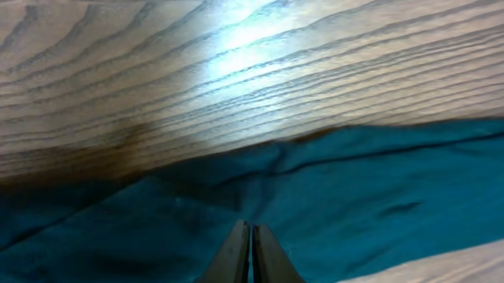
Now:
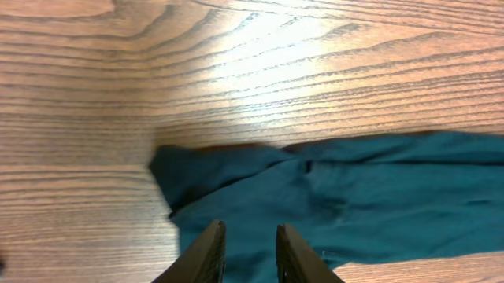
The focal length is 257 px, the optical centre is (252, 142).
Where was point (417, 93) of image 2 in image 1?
[376, 73]
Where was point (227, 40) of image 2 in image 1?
[122, 42]
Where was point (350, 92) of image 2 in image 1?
[292, 83]
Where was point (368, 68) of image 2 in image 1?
[309, 52]
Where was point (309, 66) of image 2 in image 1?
[235, 59]
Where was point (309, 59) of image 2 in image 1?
[234, 50]
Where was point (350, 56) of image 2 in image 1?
[284, 41]
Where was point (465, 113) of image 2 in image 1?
[435, 88]
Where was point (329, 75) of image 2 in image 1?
[262, 66]
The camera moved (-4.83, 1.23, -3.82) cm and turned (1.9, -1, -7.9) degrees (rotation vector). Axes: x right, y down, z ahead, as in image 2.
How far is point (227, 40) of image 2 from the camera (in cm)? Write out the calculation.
Same point in image 1: (122, 42)
Lens distortion: small
Corrected for the turn = (122, 42) rotated by (-1.9, 1, 7.9) degrees = (143, 36)
Shift in x = 143 - 227 = -84 px
Pixels from centre = 143 - 252 = -109 px
Depth = (focal length · move right - pixels from centre · move ahead) / shift = (257 · (-4.83) - (-109) · (-3.82)) / (-84) = (-1241.31 - 416.38) / (-84) = -1657.69 / (-84) = 19.7 cm
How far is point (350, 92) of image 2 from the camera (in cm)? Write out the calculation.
Same point in image 1: (292, 83)
Lens distortion: small
Corrected for the turn = (292, 83) rotated by (-1.9, 1, 7.9) degrees = (303, 98)
Shift in x = 303 - 350 = -47 px
Pixels from centre = 303 - 252 = 51 px
Depth = (focal length · move right - pixels from centre · move ahead) / shift = (257 · (-4.83) - 51 · (-3.82)) / (-47) = (-1241.31 - (-194.82)) / (-47) = -1046.49 / (-47) = 22.3 cm
